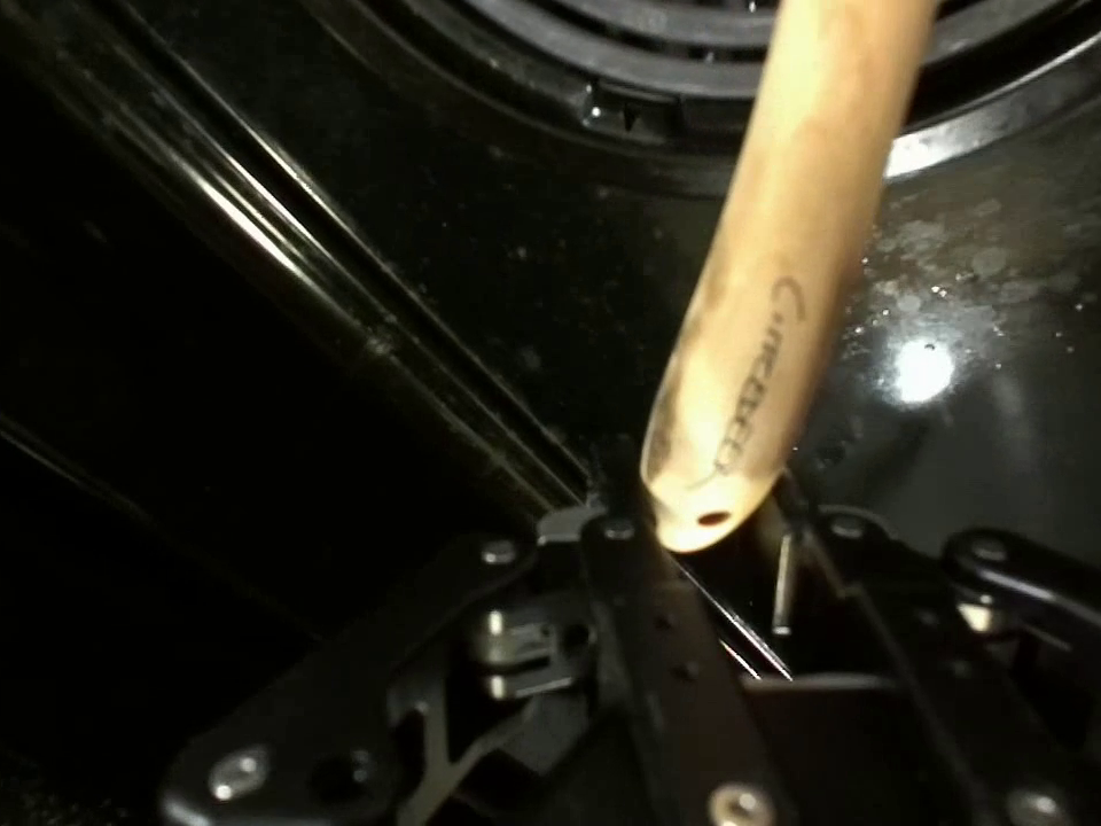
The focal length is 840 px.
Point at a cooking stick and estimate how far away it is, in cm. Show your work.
Position in the image: (729, 454)
Endpoints: (712, 246), (850, 290)
Apparent span = √((850 − 712)² + (290 − 246)²) = 145 px
Physical span ≈ 2.3 cm
Depth = focal length × physical span ÷ apparent span = 840 × 2.3 ÷ 145 = 13.3 cm
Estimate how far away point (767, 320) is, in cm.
13.4
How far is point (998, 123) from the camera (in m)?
0.181
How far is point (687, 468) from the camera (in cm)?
14.5
